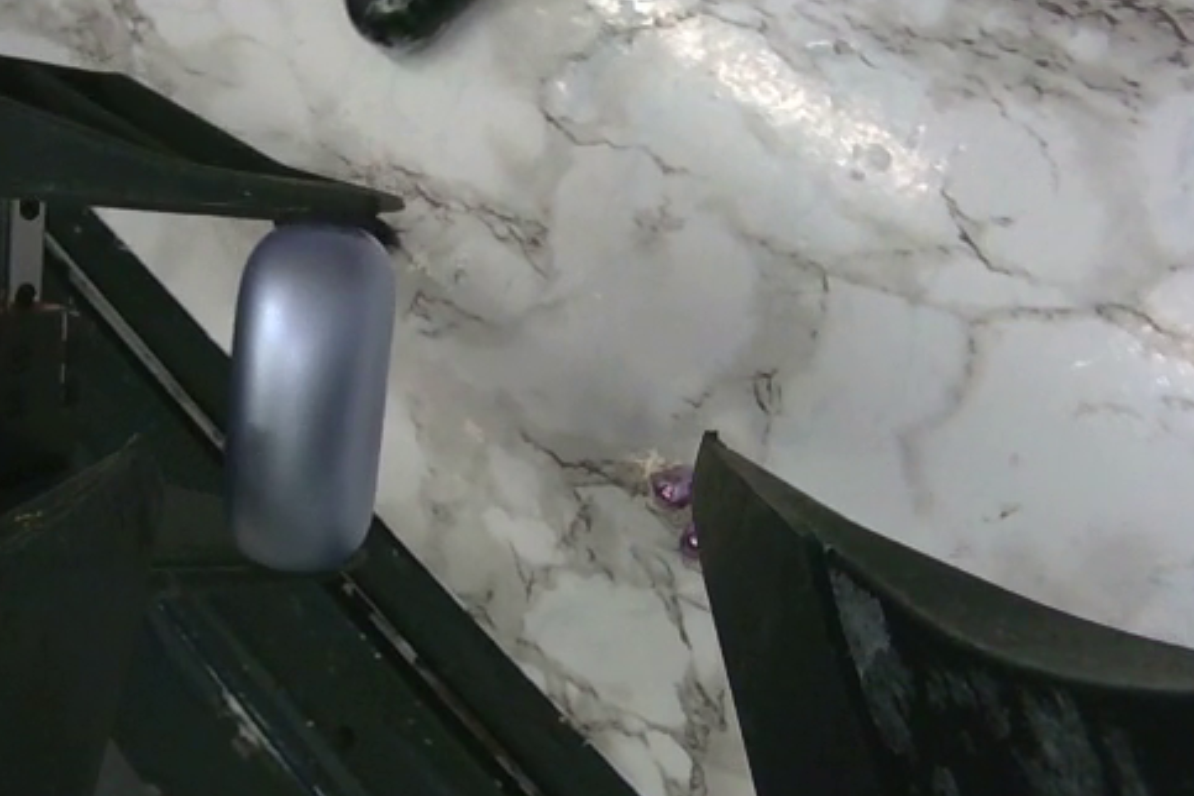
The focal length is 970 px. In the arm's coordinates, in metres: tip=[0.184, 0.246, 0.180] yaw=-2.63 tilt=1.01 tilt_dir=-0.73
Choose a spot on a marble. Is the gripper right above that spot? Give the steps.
Marble: pixel (831, 147)
Going straight down, the gripper lands at: (691, 430)
Offset right in the picture ~ 0.043 m
Offset up in the picture ~ 0.083 m
Picture right, in the arm's axes = (cos(yaw), sin(yaw)) = (cos(-2.63), sin(-2.63)) = (-0.872, -0.490)
Picture up, in the arm's axes = (-sin(yaw), cos(yaw)) = (0.490, -0.872)
Move = offset right * picture right + offset up * picture up = 0.043 * (-0.872, -0.490) + 0.083 * (0.490, -0.872) = (0.003, -0.093) m
New position = tip + move = (0.184, 0.246) + (0.003, -0.093) = (0.187, 0.153) m
Distance to move = sqrt(0.003**2 + (-0.093)**2) = 0.093 m
Lined up (within 0.02 m)? 0.093 >= 0.02, so no
